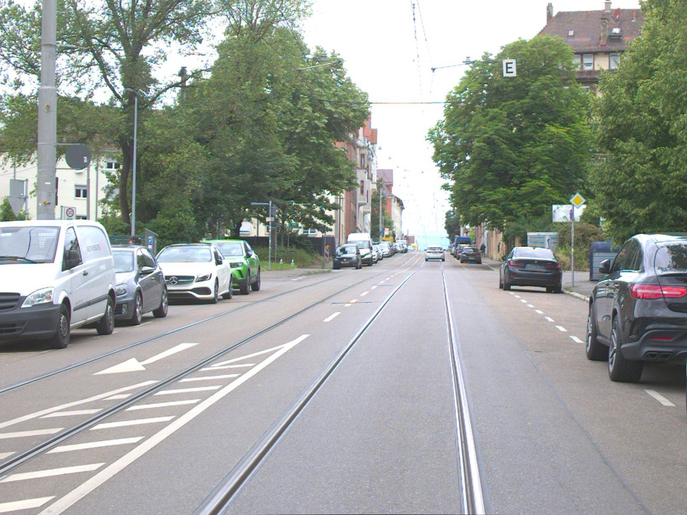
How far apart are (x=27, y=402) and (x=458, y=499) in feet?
20.1

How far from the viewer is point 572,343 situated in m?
22.2

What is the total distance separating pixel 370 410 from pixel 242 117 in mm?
59770

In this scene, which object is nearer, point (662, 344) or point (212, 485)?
point (212, 485)

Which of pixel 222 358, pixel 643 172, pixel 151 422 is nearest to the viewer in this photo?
pixel 151 422

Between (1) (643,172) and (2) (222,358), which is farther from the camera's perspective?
(1) (643,172)

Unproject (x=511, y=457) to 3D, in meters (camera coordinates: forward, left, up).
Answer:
(10.26, -1.17, -1.39)

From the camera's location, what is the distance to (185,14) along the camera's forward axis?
234 ft

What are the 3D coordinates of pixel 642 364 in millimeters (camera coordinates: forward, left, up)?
(16054, -3267, -1161)

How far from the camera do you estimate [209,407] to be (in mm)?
13180

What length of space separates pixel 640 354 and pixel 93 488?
26.9ft

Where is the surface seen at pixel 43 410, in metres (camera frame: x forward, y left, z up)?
(12.88, 2.62, -1.33)

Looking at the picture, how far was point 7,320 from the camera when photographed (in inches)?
798

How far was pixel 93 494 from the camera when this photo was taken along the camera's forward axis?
873 centimetres

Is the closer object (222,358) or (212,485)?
(212,485)

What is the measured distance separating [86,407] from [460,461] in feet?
14.5

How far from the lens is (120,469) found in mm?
9746

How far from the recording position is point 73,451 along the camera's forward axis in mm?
10515

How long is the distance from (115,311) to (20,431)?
12.2 meters

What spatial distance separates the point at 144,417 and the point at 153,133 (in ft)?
203

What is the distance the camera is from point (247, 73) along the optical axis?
67.4 m

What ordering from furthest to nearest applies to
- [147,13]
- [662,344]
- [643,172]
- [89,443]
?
1. [147,13]
2. [643,172]
3. [662,344]
4. [89,443]

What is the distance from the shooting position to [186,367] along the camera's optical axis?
17.1m
